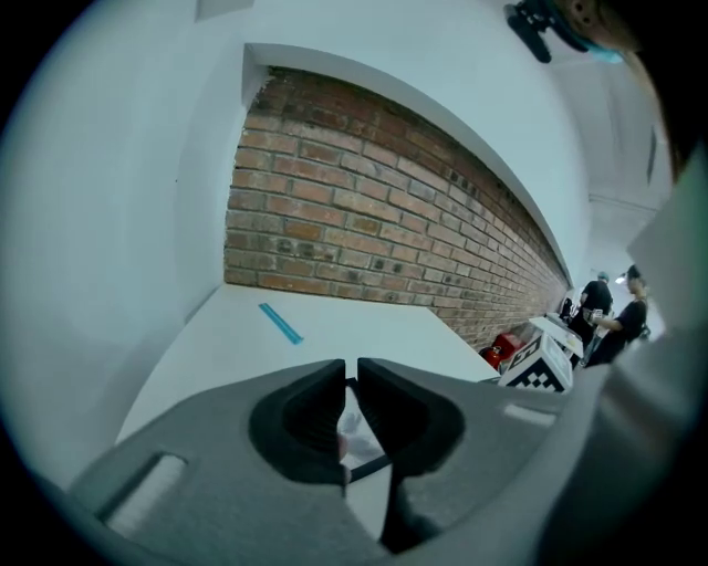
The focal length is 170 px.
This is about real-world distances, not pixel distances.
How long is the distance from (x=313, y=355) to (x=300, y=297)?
0.778ft

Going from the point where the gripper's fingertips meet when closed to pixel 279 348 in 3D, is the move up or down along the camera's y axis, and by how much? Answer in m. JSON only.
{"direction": "down", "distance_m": 0.088}

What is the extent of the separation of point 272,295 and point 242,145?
0.451 meters

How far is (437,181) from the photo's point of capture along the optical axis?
1.714 ft

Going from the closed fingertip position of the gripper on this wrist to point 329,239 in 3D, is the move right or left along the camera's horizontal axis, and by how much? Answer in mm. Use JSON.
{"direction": "left", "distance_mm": 75}

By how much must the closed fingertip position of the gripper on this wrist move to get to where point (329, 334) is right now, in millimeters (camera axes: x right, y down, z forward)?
(-61, 82, 282)

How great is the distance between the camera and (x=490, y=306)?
2.995ft

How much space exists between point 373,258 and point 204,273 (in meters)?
0.511

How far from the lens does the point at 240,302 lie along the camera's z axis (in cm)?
40.5

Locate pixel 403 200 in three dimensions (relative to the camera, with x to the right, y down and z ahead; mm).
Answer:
(176, -263, 519)

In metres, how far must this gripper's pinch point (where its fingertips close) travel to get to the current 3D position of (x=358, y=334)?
0.324

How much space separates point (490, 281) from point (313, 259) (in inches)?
38.79

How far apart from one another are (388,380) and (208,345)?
346 millimetres

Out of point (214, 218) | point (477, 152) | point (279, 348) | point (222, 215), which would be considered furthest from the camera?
point (477, 152)

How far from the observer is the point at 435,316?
63.9 centimetres

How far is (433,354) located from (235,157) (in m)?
0.773

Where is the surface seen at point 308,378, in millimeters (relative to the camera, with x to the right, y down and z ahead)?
(-21, 48, 72)

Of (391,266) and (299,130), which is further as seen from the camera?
(391,266)

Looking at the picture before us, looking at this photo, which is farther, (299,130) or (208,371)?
(299,130)

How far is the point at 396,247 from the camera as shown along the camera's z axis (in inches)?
22.69

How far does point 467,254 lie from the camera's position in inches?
26.94

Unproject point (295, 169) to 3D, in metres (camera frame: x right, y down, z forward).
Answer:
(-0.154, -0.306, 0.408)

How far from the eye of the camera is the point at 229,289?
0.441m

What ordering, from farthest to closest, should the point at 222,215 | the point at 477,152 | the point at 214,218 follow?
the point at 477,152
the point at 222,215
the point at 214,218

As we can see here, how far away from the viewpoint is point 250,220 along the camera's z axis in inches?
16.76

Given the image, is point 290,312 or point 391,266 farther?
point 391,266

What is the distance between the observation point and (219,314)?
13.13 inches
